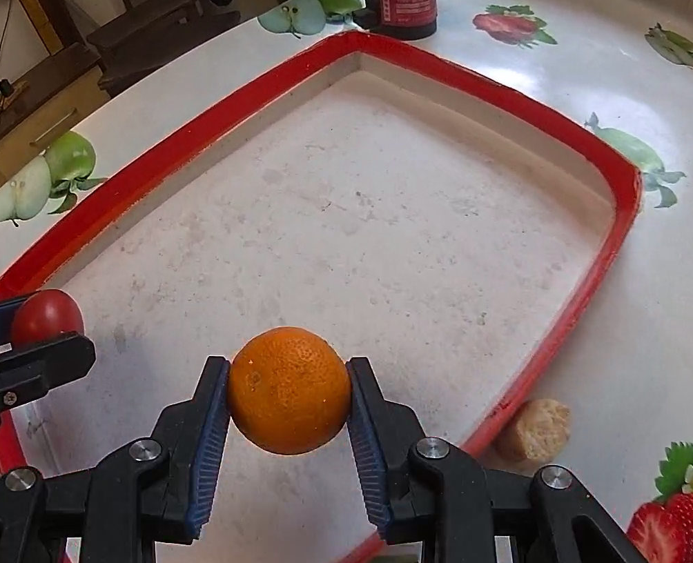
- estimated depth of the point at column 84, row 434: 0.155m
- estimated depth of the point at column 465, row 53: 0.275m
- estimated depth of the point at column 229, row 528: 0.135m
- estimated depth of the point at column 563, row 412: 0.132m
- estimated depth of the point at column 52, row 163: 0.236m
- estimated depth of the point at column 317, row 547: 0.130m
